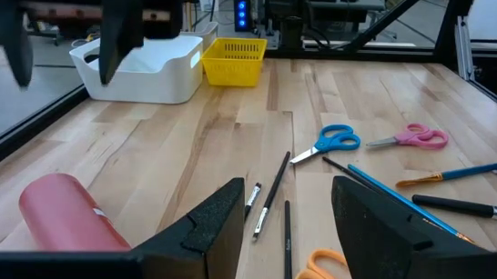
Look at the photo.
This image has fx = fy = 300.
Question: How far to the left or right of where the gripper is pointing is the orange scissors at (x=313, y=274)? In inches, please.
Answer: Right 1.2 inches.

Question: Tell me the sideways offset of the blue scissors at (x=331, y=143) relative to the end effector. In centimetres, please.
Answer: Right 8.0 centimetres.

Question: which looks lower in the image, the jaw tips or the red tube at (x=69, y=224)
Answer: The red tube at (x=69, y=224).

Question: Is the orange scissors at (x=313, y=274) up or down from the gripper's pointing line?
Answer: Down.

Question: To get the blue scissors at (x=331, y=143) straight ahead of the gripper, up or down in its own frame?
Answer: Down.

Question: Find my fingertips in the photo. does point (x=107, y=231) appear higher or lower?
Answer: Lower.

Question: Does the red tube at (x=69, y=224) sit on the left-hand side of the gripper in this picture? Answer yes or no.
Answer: Yes.

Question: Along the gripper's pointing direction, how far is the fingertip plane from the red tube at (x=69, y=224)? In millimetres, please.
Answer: Roughly 80 millimetres.

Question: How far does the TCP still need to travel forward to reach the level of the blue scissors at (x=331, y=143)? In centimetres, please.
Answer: Roughly 27.0 centimetres.

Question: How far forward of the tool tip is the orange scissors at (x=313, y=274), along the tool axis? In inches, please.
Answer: Roughly 3.4 inches.

